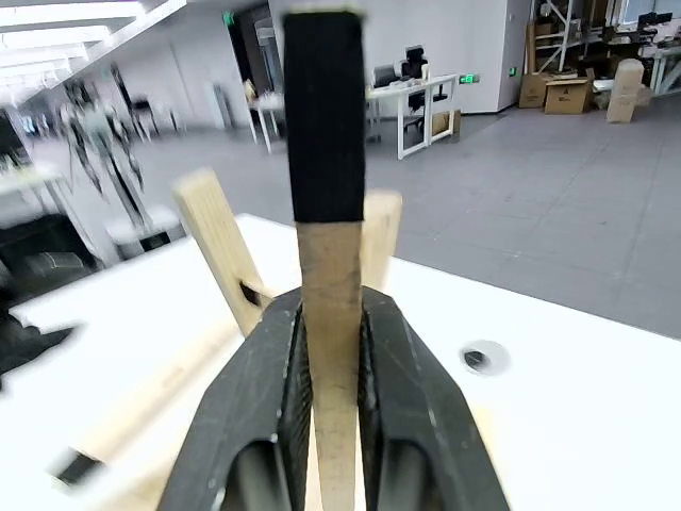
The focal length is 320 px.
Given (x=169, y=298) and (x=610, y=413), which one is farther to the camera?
(x=169, y=298)

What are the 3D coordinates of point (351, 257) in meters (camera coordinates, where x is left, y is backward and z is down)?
(-0.003, -0.062, -0.004)

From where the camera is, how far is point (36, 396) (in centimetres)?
41.8

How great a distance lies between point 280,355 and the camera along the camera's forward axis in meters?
0.066

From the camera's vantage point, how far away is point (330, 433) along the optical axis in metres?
0.086

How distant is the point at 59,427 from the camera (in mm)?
371

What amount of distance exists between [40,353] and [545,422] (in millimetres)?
404

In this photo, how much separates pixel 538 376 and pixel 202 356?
39.0 cm

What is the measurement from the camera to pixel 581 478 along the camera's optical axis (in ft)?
0.856

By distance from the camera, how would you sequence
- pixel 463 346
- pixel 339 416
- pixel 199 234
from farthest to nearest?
pixel 463 346 > pixel 199 234 > pixel 339 416

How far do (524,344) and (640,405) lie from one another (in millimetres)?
110

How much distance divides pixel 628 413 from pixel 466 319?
0.177 meters

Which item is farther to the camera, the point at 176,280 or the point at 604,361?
the point at 176,280

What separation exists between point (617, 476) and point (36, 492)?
52.4 cm

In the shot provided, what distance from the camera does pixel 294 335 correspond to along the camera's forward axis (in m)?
0.071

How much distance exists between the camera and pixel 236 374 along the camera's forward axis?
62 mm

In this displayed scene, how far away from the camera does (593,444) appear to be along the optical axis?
28.1cm

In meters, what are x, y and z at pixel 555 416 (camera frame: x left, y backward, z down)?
(-0.208, -0.306, 0.133)

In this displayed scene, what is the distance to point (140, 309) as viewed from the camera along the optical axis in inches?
22.01

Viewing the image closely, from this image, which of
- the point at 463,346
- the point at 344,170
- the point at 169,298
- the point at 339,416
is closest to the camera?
the point at 344,170

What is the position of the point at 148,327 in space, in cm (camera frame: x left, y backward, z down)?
(29.5, -51.1, 8.1)

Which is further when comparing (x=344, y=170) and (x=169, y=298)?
(x=169, y=298)

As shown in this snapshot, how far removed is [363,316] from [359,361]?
1.1cm
